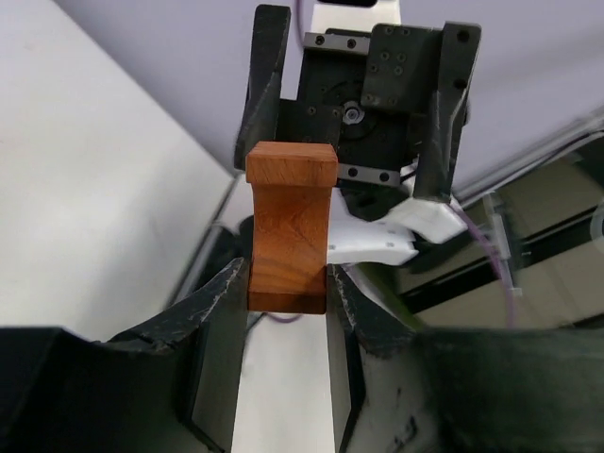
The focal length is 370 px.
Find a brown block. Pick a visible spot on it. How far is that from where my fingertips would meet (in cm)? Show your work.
Where the fingertips would meet: pixel (286, 271), depth: about 14.9 cm
Brown block: pixel (293, 176), depth: about 12.3 cm
Forward = object depth - fingertip depth = 12.3 - 14.9 = -2.6 cm
Right of the fingertips: about 0.3 cm
Down from the fingertips: about -3.4 cm
Straight-line distance = sqrt(forward^2 + right^2 + down^2) = sqrt((-2.6)^2 + 0.3^2 + (-3.4)^2) = 4.3 cm
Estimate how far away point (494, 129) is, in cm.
64.0
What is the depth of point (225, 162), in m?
0.739
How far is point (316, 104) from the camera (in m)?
0.225
